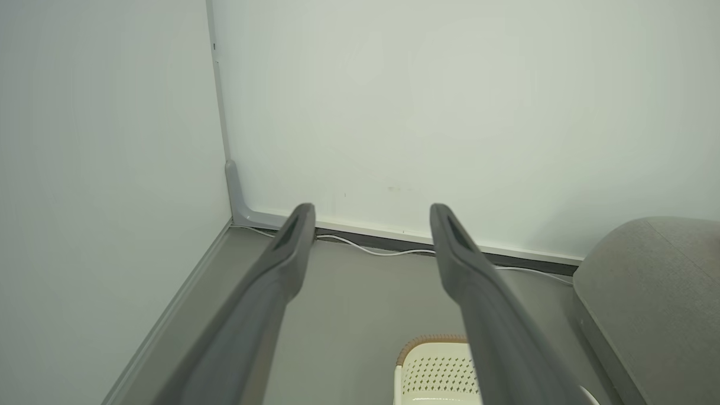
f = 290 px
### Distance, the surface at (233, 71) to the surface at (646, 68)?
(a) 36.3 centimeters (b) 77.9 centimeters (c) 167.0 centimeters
b

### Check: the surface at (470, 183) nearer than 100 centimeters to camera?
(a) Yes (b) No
a

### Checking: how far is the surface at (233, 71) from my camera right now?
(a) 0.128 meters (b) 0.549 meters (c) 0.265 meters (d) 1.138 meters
b

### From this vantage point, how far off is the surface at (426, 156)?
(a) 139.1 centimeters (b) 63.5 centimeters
b

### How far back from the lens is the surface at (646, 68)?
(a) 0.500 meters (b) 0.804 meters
a

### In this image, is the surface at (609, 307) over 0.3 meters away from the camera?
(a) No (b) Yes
b

